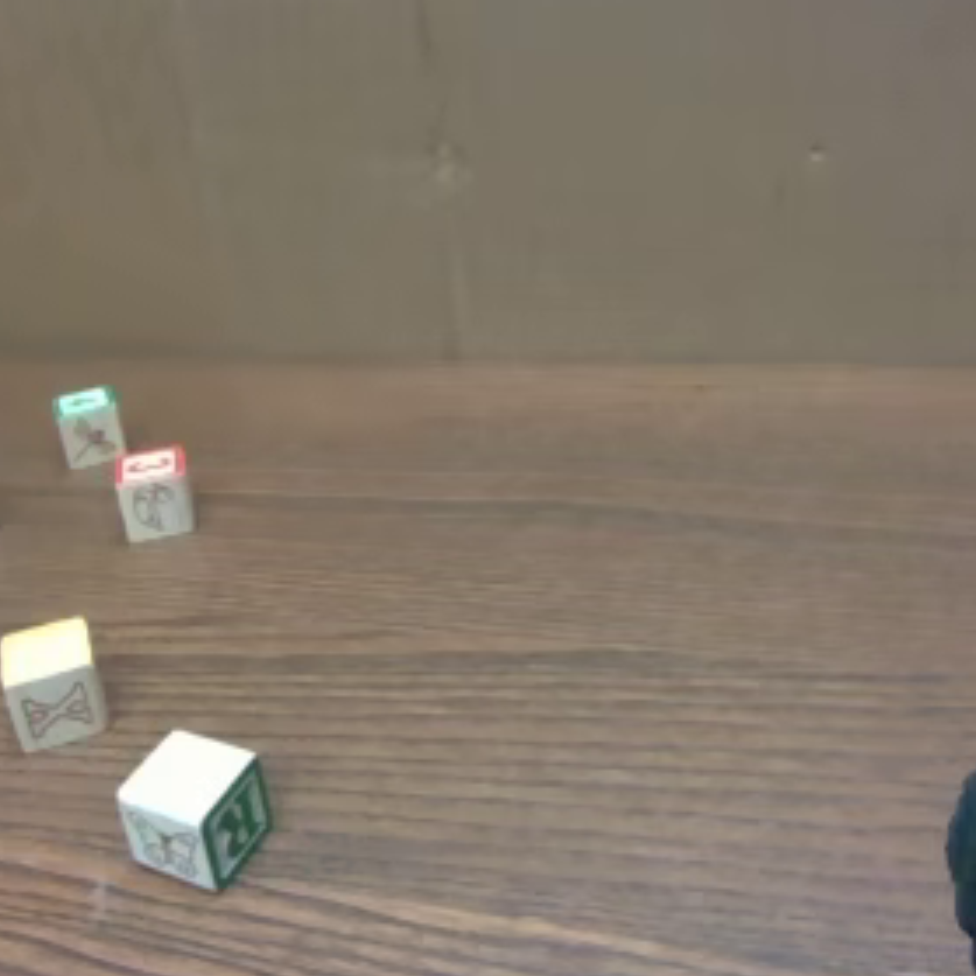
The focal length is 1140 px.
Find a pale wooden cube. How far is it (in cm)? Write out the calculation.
Pixel: (194, 795)
Edge pixels: (127, 780), (263, 834)
Apparent size = √((263 - 127)² + (834 - 780)²) = 146 px
True size ≈ 4.3 cm
Depth = focal length × true size / apparent size = 1140 × 4.3 / 146 = 33.6 cm
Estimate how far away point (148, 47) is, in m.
0.638
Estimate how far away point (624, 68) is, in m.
0.565
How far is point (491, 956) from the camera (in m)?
0.295
